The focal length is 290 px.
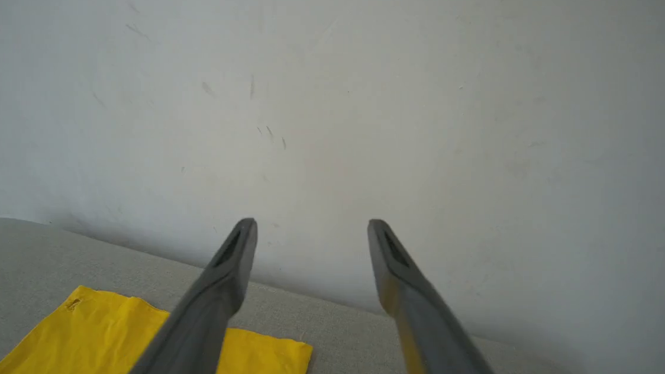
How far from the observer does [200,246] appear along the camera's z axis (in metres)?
0.547

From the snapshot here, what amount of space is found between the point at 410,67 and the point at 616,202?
0.808 ft

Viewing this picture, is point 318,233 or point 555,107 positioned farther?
point 318,233

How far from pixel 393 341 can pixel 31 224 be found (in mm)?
686

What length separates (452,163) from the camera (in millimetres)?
317

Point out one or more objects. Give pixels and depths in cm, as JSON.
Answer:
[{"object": "T-shirt", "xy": [114, 344], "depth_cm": 31.4}, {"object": "pale wall", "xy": [315, 95], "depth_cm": 31.2}]

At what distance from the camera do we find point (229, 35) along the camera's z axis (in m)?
0.298

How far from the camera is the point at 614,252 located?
32.8 cm

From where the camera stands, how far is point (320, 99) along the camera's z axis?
12.32 inches

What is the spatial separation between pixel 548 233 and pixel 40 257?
736mm

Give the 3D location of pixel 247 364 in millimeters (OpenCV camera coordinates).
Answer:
(-95, 199, 317)

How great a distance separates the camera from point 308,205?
408mm

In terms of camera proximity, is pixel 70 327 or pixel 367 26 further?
pixel 70 327

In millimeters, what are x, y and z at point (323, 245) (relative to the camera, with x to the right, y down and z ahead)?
(-14, 91, 450)

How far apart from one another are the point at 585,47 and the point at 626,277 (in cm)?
27.9

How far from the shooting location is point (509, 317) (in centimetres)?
43.1

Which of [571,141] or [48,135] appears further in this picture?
[48,135]

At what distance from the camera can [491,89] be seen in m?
0.266
